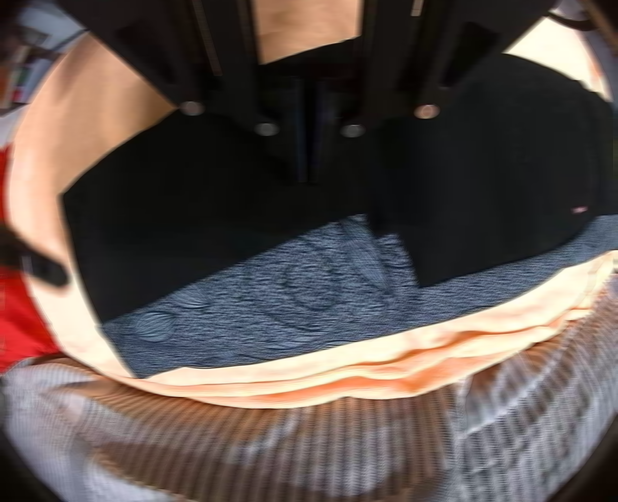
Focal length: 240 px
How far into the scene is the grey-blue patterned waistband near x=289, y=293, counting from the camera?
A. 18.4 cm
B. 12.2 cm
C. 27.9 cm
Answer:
B.
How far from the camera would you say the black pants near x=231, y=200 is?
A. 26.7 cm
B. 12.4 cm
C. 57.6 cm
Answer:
B.
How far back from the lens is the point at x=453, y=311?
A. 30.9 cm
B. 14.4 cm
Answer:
B.
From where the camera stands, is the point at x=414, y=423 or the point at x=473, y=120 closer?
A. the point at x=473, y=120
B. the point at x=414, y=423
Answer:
A.
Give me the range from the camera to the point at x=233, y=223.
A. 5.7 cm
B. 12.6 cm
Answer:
B.
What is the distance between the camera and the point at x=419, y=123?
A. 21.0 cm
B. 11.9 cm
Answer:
B.
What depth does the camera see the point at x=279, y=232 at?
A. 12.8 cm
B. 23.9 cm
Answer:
A.
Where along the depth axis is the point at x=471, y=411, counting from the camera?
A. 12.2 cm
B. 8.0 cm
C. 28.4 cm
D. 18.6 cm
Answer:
A.
